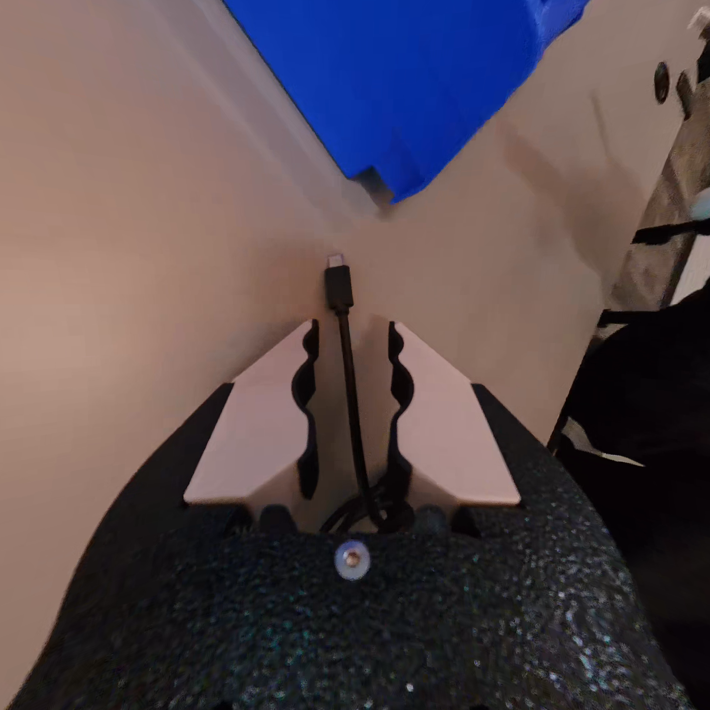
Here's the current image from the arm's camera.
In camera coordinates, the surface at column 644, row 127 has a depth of 0.289 meters.
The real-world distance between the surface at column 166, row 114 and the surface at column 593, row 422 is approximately 0.495 meters.
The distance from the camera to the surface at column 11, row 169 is 0.097 meters.
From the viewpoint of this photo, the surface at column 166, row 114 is 0.115 meters away.
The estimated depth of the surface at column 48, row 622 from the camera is 0.117 meters.
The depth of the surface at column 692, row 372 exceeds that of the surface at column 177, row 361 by 0.156 meters.
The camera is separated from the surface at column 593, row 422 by 0.380 meters.
